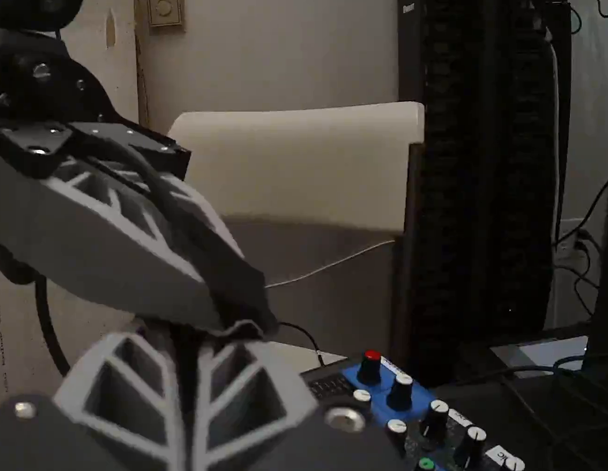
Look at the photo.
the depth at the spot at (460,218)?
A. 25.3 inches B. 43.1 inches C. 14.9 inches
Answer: B.
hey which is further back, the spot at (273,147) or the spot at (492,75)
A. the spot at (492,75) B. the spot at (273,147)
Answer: A.
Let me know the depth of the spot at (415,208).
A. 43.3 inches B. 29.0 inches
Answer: B.
